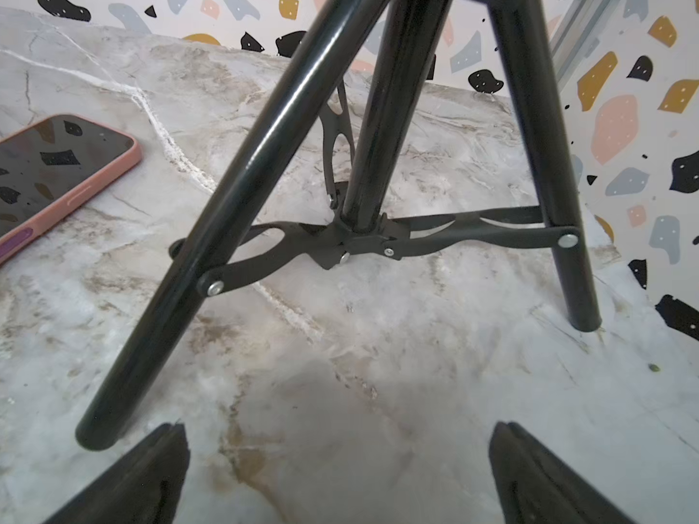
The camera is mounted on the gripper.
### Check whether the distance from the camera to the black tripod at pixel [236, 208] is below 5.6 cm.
no

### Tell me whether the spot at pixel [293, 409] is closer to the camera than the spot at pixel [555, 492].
no

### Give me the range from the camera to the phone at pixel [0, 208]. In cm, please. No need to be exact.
17 cm

